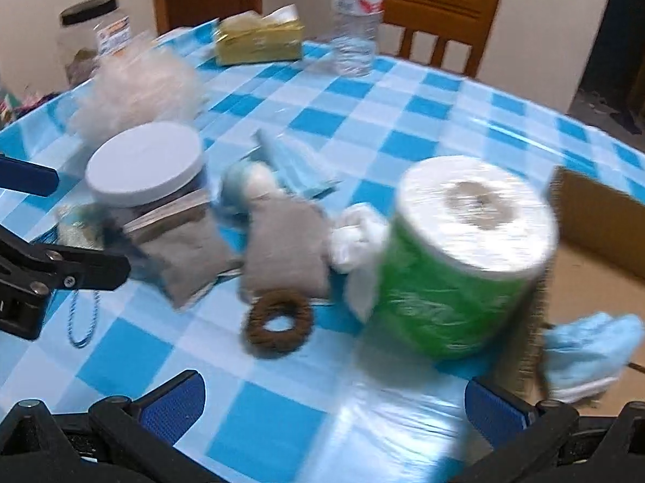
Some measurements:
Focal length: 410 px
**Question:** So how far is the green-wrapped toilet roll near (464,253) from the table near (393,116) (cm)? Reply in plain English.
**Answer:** The distance from the green-wrapped toilet roll near (464,253) to the table near (393,116) is 32.7cm.

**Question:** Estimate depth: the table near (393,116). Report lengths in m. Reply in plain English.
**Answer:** The camera sees the table near (393,116) at a depth of 0.461m.

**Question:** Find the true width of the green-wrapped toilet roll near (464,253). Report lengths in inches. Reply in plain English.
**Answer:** The breadth of the green-wrapped toilet roll near (464,253) is about 3.4in.

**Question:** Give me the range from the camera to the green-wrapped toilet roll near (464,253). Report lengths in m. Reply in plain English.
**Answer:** In this image, the depth of the green-wrapped toilet roll near (464,253) is roughly 0.194m.

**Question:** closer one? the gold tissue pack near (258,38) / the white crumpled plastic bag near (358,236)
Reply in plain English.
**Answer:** Between the gold tissue pack near (258,38) and the white crumpled plastic bag near (358,236), the one more in the foreground is the white crumpled plastic bag.

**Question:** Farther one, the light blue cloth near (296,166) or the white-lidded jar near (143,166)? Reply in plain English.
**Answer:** Checking the light blue cloth near (296,166) against the white-lidded jar near (143,166), the farther from the camera turns out to be the light blue cloth.

